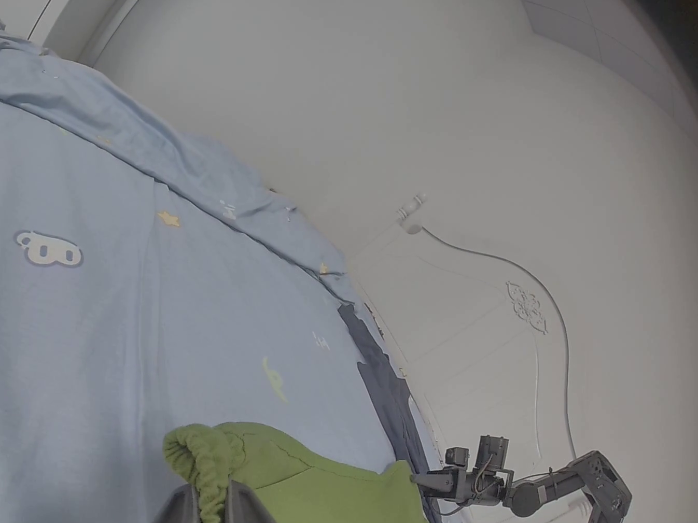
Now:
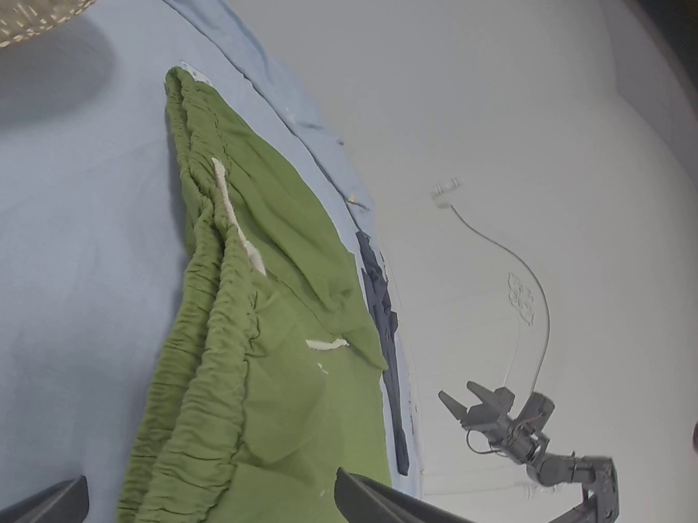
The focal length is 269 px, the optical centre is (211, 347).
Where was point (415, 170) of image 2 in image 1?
[373, 200]
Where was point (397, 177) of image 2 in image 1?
[357, 212]
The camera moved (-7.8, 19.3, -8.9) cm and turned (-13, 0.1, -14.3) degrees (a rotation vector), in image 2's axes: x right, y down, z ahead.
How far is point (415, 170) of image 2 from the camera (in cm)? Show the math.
Match in image 1: (373, 200)
Lens distortion: too large to triangulate
Estimated depth ≈ 110.4 cm
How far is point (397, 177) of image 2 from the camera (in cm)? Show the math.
Match in image 1: (357, 212)
Lens distortion: too large to triangulate
Estimated depth ≈ 118.5 cm
